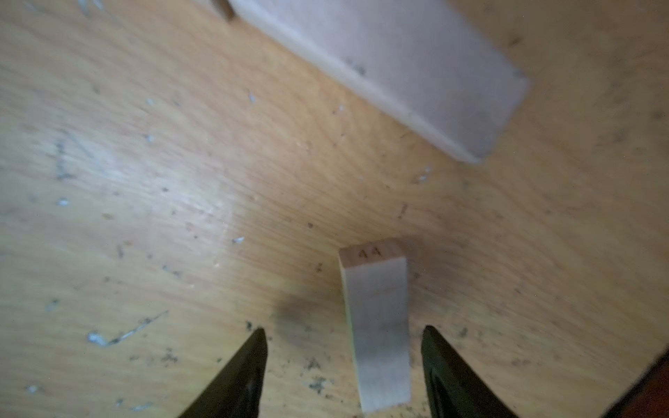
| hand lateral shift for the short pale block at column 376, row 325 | 15 mm right |
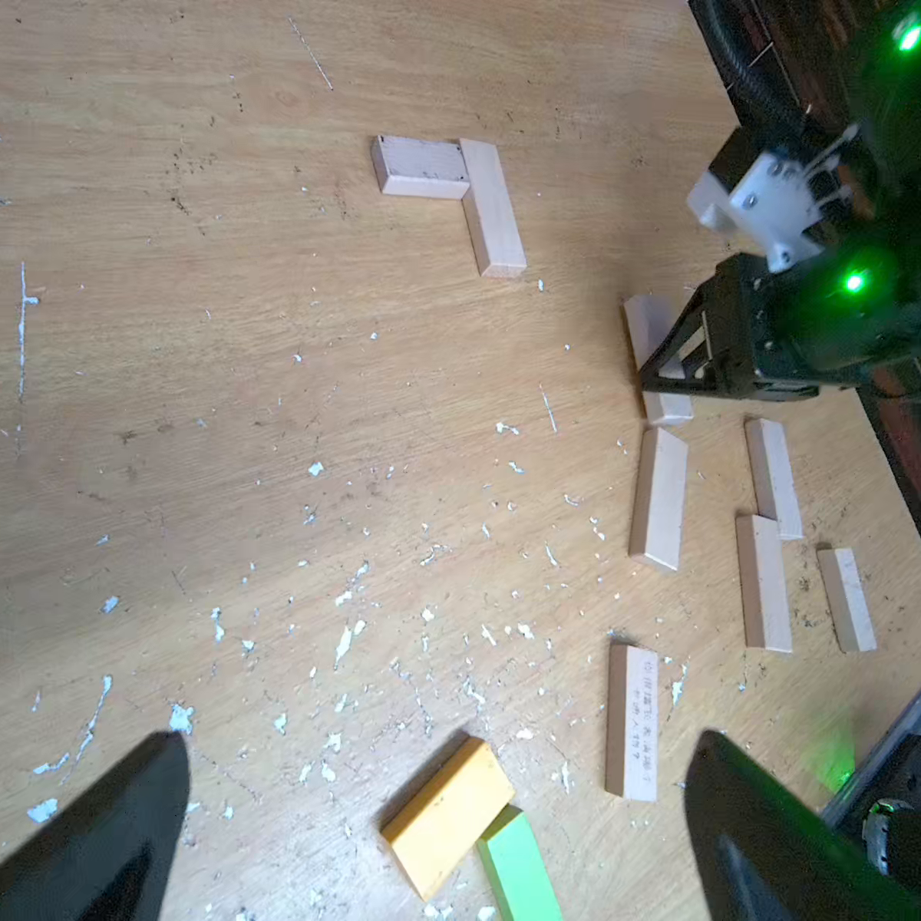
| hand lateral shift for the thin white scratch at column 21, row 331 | 173 mm left |
